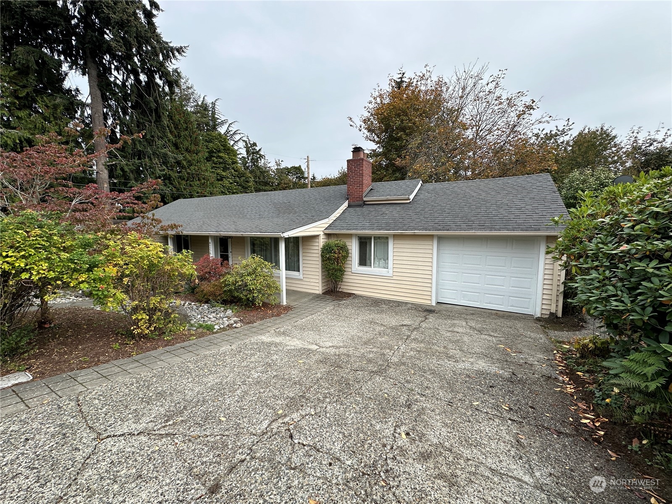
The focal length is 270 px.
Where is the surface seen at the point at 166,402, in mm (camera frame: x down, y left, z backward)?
(1807, 2033, -3252)

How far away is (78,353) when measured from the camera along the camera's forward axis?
4.45 m

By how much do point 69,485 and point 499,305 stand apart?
8.45 m

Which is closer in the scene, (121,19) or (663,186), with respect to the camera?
(663,186)

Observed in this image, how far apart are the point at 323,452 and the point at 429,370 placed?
7.46 feet

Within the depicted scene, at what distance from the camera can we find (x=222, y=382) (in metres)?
3.75

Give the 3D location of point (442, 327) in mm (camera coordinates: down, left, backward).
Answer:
(1721, -2430, -6203)

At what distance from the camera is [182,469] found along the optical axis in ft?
7.58

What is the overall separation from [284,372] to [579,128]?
27.0m

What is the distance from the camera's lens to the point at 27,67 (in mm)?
12641

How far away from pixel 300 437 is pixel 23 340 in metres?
4.85

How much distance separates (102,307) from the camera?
4.45m

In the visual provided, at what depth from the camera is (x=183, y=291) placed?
8.91 metres

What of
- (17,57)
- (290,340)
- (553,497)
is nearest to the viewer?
(553,497)

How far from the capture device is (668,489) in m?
2.11

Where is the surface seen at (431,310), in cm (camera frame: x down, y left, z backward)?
(164, -266, -759)

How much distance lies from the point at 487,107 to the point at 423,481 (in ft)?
66.3

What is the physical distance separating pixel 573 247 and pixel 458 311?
3731 mm

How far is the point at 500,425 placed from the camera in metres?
2.94

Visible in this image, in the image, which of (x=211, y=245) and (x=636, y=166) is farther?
(x=636, y=166)

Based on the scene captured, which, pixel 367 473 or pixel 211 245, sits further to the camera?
pixel 211 245

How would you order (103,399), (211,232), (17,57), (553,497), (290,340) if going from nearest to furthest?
1. (553,497)
2. (103,399)
3. (290,340)
4. (211,232)
5. (17,57)

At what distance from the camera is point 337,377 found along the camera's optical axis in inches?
154
